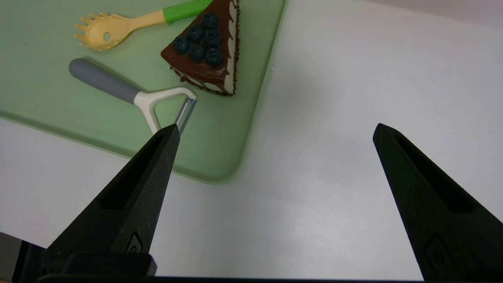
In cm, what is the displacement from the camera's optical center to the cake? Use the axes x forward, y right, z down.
22.8, -4.7, -8.0
